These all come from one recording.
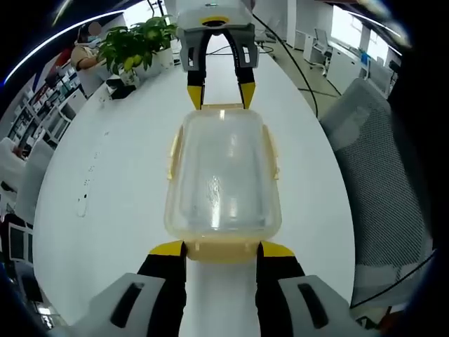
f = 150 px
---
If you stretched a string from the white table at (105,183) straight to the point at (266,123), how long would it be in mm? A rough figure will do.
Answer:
383 mm
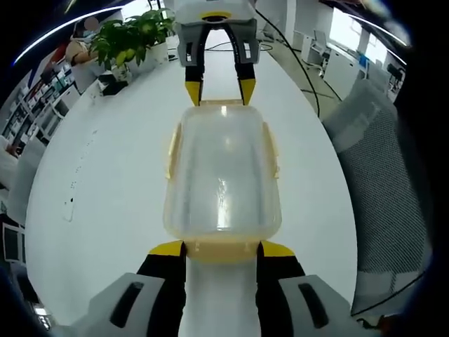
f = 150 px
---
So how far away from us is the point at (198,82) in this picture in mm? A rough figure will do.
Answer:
167 mm
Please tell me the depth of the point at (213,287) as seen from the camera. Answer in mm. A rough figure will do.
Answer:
147 mm
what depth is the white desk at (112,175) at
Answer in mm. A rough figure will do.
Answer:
229 mm
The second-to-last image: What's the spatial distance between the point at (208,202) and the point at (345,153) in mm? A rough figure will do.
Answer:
335 mm
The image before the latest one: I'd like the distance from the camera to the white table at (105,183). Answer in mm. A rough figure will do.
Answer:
260 mm
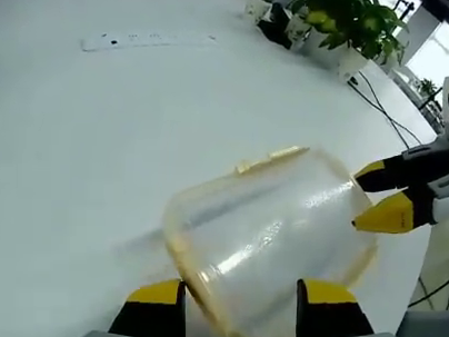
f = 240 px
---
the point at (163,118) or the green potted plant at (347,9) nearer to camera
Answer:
the point at (163,118)
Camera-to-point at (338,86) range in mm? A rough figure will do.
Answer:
567 mm
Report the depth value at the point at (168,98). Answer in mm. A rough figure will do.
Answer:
277 mm
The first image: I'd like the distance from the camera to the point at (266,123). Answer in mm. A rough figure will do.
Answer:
294 mm
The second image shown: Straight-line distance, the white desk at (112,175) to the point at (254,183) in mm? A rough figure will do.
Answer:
255 mm
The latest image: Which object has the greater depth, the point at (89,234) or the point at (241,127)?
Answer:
the point at (241,127)
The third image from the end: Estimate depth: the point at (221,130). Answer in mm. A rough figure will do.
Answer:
189 mm
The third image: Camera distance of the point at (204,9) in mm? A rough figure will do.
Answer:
553 mm
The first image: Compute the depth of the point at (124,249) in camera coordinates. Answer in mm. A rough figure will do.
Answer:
193 mm
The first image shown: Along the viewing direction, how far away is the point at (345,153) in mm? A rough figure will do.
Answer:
260 mm
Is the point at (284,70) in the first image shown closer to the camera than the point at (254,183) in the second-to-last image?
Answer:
no
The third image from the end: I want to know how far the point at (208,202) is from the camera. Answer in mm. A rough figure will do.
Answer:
154 mm
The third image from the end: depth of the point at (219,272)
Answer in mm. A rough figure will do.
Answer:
174 mm
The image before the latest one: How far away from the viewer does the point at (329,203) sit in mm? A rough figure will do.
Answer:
189 mm
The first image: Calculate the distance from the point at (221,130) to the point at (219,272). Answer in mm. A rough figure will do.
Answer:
193 mm
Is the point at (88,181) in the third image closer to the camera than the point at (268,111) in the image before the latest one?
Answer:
yes
